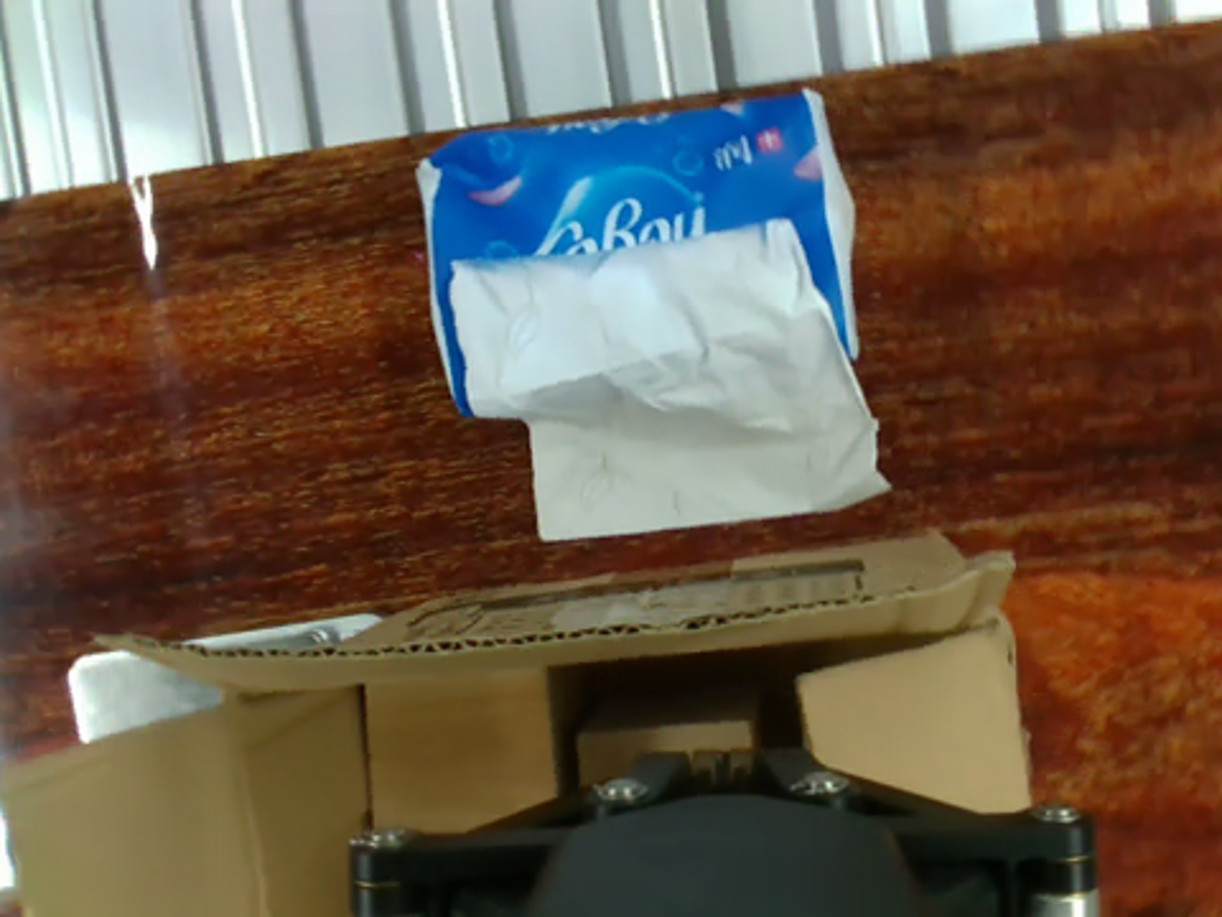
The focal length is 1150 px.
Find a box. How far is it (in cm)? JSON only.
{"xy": [406, 727], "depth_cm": 38.6}
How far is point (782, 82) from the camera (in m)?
0.432
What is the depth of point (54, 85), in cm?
45.3
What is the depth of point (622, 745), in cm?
38.8
